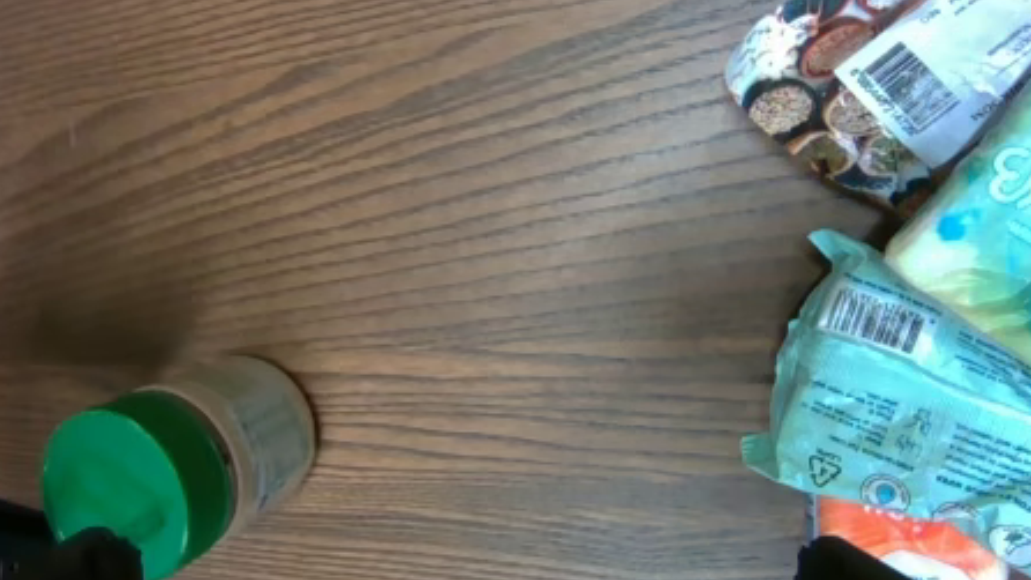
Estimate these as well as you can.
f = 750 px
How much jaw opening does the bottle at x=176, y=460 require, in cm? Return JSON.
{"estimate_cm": 5.8}
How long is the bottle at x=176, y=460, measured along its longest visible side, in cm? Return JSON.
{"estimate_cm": 10.2}
